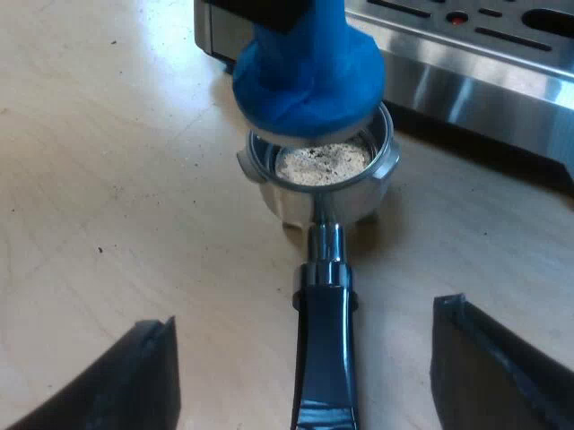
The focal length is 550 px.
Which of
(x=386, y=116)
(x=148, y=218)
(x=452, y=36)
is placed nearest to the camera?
(x=386, y=116)

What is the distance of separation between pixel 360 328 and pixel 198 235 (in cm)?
9.7

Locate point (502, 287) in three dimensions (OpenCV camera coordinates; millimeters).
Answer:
(90, 27, 239)

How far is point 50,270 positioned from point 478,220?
21.1 centimetres

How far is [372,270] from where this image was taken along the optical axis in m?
0.253

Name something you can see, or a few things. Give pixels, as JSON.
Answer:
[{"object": "holder", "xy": [321, 184]}]

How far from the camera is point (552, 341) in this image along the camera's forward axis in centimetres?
22.1

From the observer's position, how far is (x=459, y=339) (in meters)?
0.101

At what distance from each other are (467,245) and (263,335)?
103mm

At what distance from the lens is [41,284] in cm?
27.1

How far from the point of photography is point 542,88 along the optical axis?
23.7 cm

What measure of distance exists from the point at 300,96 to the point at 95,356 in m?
0.152

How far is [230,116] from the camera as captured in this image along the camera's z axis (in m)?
0.333

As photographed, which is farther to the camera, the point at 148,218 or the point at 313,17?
the point at 148,218

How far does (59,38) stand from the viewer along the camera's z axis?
41.5cm

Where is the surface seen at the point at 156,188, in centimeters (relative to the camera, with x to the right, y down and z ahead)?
(-7.6, -2.0, 30.3)

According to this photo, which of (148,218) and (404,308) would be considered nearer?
(404,308)

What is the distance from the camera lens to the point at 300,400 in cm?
18.8
